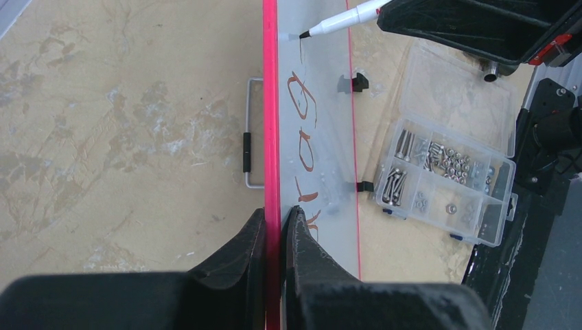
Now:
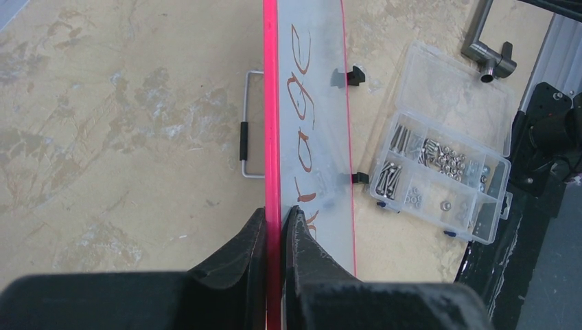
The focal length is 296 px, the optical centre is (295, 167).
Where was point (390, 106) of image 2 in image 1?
[393, 110]
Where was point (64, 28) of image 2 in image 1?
[56, 44]
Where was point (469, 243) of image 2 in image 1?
[475, 245]
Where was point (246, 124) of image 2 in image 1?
[248, 134]
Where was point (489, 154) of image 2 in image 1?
[493, 156]
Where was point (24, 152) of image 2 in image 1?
[24, 176]
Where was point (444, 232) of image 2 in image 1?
[450, 235]
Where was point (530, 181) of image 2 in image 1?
[535, 180]
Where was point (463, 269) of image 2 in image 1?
[470, 271]
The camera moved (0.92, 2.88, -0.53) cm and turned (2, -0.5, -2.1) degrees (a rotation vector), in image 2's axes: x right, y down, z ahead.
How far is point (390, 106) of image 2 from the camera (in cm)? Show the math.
Match in image 1: (393, 110)
Lens distortion: small
With the camera's turn undone = (393, 110) rotated by (-2, 0.5, 2.1) degrees = (397, 124)
Disparity in y = 124 - 106 = 18 px
Pixels from centre = 124 - 167 = -43 px
Depth = (focal length × move down - pixels from centre × move ahead) / disparity = (296 × 2.88 - (-43) × (-0.53)) / 18 = (852.48 - 22.79) / 18 = 829.69 / 18 = 46.1 cm
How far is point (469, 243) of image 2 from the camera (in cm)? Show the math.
Match in image 1: (475, 245)
Lens distortion: small
With the camera's turn undone = (475, 245) rotated by (-2, 0.5, 2.1) degrees = (477, 263)
Disparity in y = 263 - 243 = 20 px
Pixels from centre = 263 - 167 = 96 px
Depth = (focal length × move down - pixels from centre × move ahead) / disparity = (296 × 2.88 - 96 × (-0.53)) / 20 = (852.48 - (-50.88)) / 20 = 903.36 / 20 = 45.2 cm
